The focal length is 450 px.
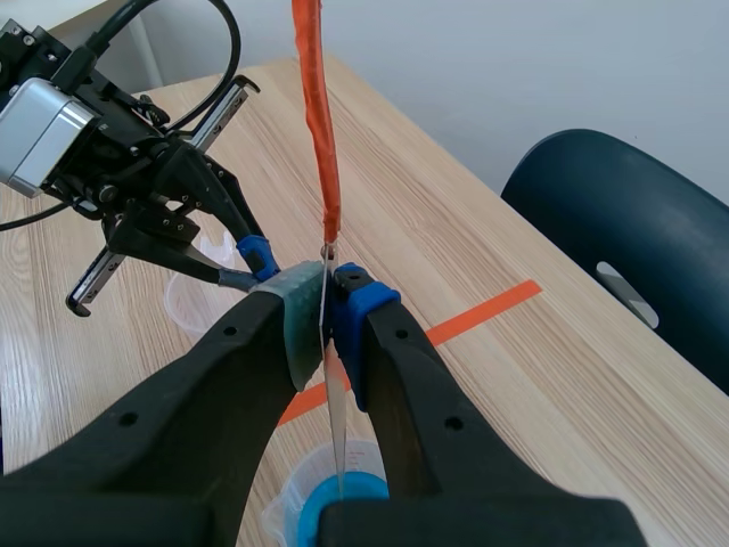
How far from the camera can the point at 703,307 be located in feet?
1.561

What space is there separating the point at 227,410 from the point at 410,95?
1.023m

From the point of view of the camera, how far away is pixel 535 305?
19.09 inches

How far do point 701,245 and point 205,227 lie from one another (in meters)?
0.576

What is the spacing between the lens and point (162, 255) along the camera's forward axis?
250 millimetres

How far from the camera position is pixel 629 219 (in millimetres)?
539

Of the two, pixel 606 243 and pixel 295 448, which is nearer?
pixel 295 448

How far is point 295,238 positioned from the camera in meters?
0.551

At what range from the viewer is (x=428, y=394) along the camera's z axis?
7.2 cm

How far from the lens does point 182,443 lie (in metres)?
0.067

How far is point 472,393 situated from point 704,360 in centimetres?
27.1

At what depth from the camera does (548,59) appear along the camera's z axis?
2.822 ft

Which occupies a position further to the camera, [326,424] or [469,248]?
[469,248]

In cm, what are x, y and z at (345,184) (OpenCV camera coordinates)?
(-3.6, -12.0, 61.8)

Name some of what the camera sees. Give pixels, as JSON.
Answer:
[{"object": "orange strip", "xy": [313, 101]}]

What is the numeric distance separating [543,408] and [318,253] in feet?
0.970

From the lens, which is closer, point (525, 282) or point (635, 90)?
point (525, 282)

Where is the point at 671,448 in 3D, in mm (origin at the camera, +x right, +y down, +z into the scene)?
(263, 156, 386)
